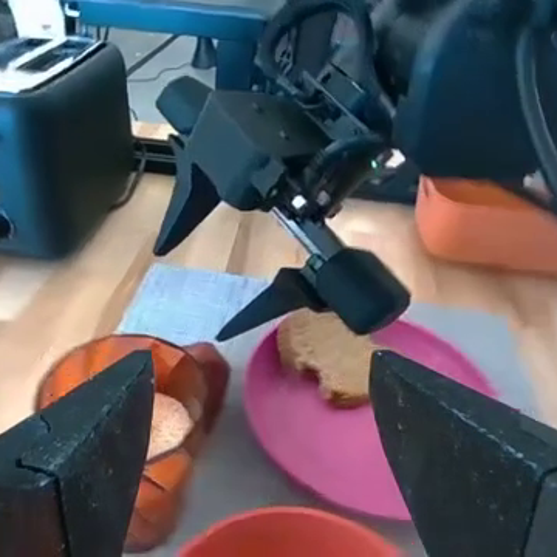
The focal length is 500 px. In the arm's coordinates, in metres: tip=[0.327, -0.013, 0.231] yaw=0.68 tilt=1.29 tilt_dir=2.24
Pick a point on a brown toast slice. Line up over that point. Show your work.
Brown toast slice: pixel (322, 350)
Spot straight below the gripper: below the picture
Offset right in the picture ≈ 0.085 m
Offset up in the picture ≈ 0.223 m
Picture right, in the arm's axes = (cos(yaw), sin(yaw)) = (cos(0.68), sin(0.68)) = (0.778, 0.629)
Picture up, in the arm's axes = (-sin(yaw), cos(yaw)) = (-0.629, 0.778)
Move = offset right × picture right + offset up × picture up = 0.085 × (0.778, 0.629) + 0.223 × (-0.629, 0.778) = (-0.074, 0.227) m
Target = tip + move = (0.327, -0.013) + (-0.074, 0.227) = (0.253, 0.214) m
Distance to move = √((-0.074)² + 0.227²) = 0.239 m
Lined up before the move (within 0.02 m)? 0.239 ≥ 0.02, so no
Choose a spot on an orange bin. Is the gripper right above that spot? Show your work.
Orange bin: pixel (191, 369)
Spot straight below the gripper: below the picture
Offset right in the picture ≈ -0.019 m
Offset up in the picture ≈ 0.122 m
Picture right, in the arm's axes = (cos(yaw), sin(yaw)) = (cos(0.68), sin(0.68)) = (0.778, 0.629)
Picture up, in the arm's axes = (-sin(yaw), cos(yaw)) = (-0.629, 0.778)
Move = offset right × picture right + offset up × picture up = -0.019 × (0.778, 0.629) + 0.122 × (-0.629, 0.778) = (-0.092, 0.083) m
Target = tip + move = (0.327, -0.013) + (-0.092, 0.083) = (0.235, 0.070) m
Distance to move = √((-0.092)² + 0.083²) = 0.124 m
Lined up (within 0.02 m)? 0.124 ≥ 0.02, so no
